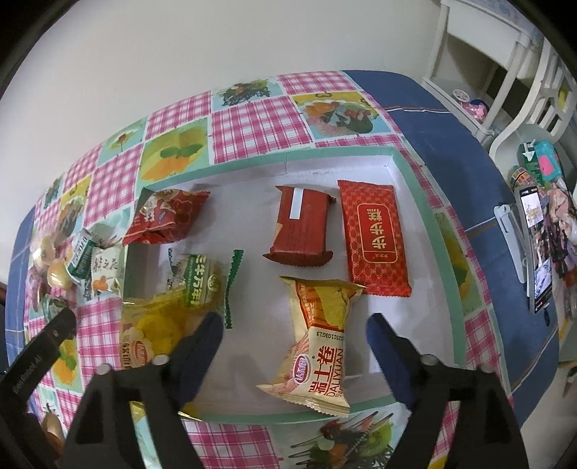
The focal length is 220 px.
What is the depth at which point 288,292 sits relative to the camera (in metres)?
0.185

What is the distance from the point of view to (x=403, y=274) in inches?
6.83

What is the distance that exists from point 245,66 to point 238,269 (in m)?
0.364

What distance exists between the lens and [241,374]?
162 mm

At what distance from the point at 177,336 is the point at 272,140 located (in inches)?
9.33

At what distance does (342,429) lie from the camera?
0.458ft

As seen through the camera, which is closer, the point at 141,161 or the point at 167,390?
the point at 167,390

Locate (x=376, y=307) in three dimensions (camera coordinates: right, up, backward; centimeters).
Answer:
(7.1, -4.5, -17.6)

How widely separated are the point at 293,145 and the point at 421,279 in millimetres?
205

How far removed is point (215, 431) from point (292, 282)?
15.5cm

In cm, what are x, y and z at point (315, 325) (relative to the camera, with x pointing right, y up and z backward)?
(1.4, -4.4, -13.3)

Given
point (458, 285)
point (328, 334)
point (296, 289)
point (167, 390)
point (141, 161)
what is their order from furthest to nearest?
point (141, 161) → point (458, 285) → point (296, 289) → point (328, 334) → point (167, 390)

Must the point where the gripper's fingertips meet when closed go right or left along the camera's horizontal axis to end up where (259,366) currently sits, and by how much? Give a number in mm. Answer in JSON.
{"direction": "left", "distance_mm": 28}

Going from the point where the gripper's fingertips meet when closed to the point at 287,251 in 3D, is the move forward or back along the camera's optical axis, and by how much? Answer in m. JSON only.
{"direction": "forward", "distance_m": 0.043}

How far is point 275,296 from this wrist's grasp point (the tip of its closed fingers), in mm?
57

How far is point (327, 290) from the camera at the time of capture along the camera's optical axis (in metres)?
0.151

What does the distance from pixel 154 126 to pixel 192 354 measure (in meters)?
0.389

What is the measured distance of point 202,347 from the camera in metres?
0.082

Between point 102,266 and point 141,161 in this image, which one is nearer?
point 102,266

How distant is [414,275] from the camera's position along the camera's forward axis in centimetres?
18.2

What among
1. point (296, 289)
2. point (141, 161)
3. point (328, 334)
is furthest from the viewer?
point (141, 161)

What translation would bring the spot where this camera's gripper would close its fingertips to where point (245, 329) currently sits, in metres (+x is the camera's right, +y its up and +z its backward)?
(-0.041, -0.026, -0.047)

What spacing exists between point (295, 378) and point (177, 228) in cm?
15.6

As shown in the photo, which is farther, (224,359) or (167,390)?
(224,359)

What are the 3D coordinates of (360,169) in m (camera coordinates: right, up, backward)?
(0.076, 0.094, -0.227)

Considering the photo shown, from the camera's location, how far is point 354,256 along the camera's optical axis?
0.180 m

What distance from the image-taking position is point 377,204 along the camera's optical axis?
0.658ft
